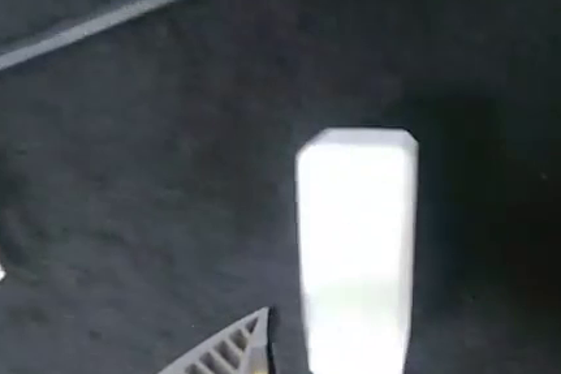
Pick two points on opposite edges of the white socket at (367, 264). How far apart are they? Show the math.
Real span ≈ 2.2 cm
Edges: (300, 264), (413, 264)
Apparent span = 413 − 300 = 113 px
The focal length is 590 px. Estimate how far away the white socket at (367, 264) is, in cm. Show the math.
Depth = focal length × real span / apparent span = 590 × 2.2 / 113 = 11.5 cm
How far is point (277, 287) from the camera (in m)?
0.150
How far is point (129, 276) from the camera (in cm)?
16.2
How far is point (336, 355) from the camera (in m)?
0.126
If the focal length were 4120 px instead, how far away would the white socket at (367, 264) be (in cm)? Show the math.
Depth = focal length × real span / apparent span = 4120 × 2.2 / 113 = 80.2 cm
